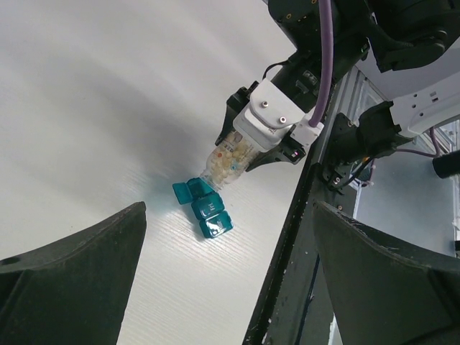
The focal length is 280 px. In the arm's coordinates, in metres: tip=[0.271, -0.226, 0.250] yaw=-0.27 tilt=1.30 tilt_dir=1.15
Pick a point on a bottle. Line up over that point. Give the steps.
Bottle: pixel (231, 158)
Going straight down, the gripper lands at: (137, 253)
Gap right in the image ≈ 0.089 m
Gap up in the image ≈ 0.116 m
Image right, in the arm's axes = (cos(yaw), sin(yaw)) = (cos(-0.27), sin(-0.27)) = (0.964, -0.267)
Image up, in the arm's axes = (-sin(yaw), cos(yaw)) = (0.267, 0.964)
Move = gap right × image right + gap up × image up = 0.089 × (0.964, -0.267) + 0.116 × (0.267, 0.964) = (0.117, 0.088) m
New position = tip + move = (0.271, -0.226) + (0.117, 0.088) = (0.388, -0.138) m
Length of the move = √(0.117² + 0.088²) = 0.146 m
Lined up before the move (within 0.02 m)? 0.146 ≥ 0.02, so no
